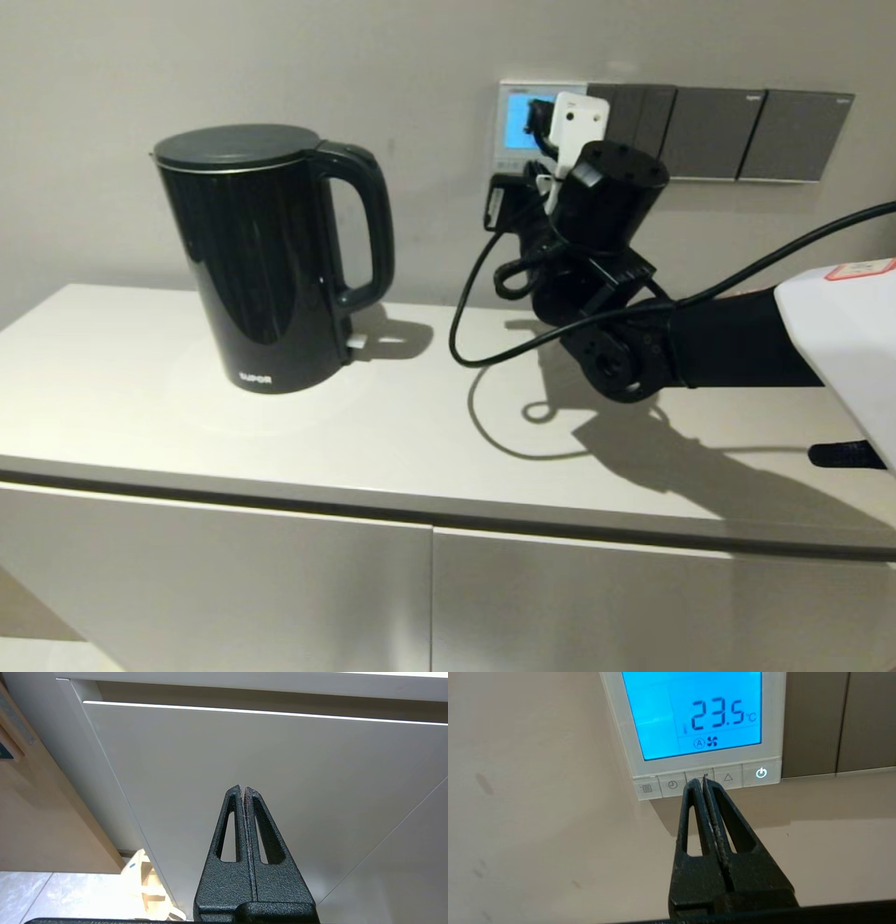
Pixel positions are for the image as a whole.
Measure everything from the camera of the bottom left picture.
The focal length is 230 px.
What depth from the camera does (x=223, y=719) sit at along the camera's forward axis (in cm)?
18.8

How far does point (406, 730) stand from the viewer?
188 millimetres

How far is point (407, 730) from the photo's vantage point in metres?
0.188

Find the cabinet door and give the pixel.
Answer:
(315, 759)

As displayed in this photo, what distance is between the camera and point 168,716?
0.191m

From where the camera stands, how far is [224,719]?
18.8cm
